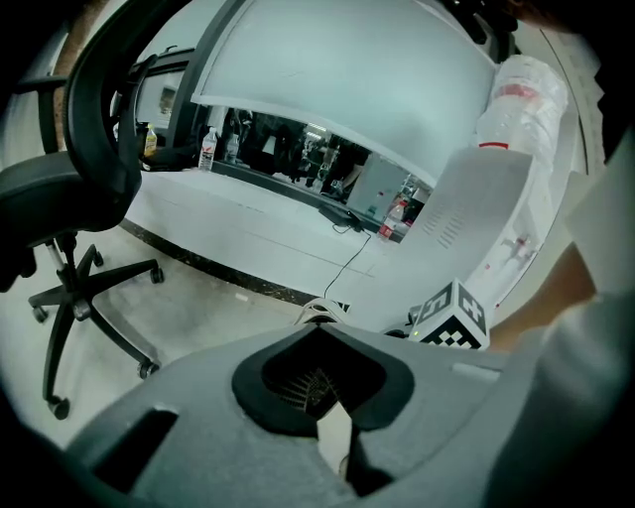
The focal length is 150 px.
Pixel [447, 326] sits 11.0 centimetres from the camera.
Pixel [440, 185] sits 37.9 centimetres from the camera.
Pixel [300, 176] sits 80.0 centimetres from the camera.
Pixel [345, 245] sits 53.4 centimetres from the camera.
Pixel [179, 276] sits 52.8 centimetres from the camera.
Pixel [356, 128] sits 61.3 centimetres from the camera.
